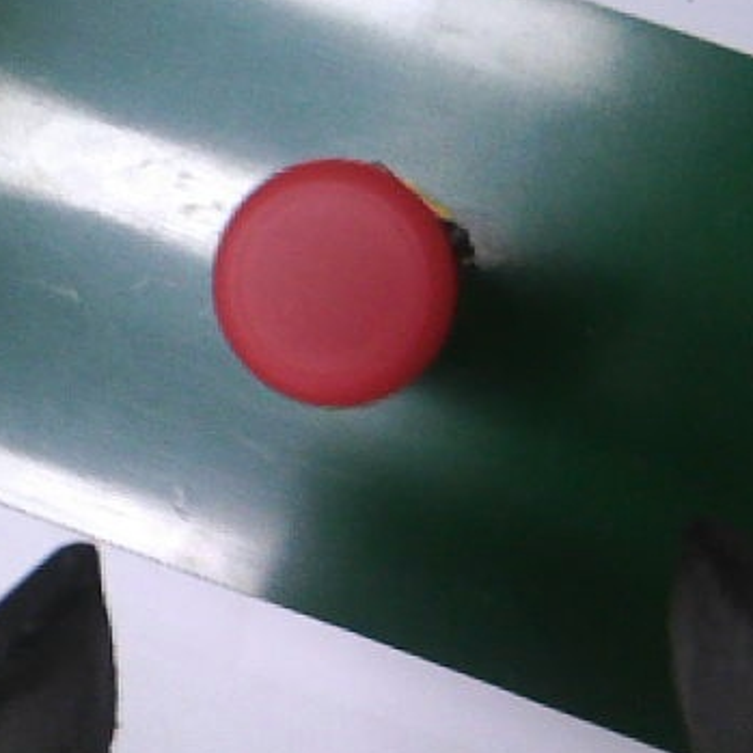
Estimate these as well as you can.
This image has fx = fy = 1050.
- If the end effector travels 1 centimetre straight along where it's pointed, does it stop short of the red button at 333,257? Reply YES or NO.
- YES
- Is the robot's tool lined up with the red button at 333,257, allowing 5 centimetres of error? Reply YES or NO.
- YES
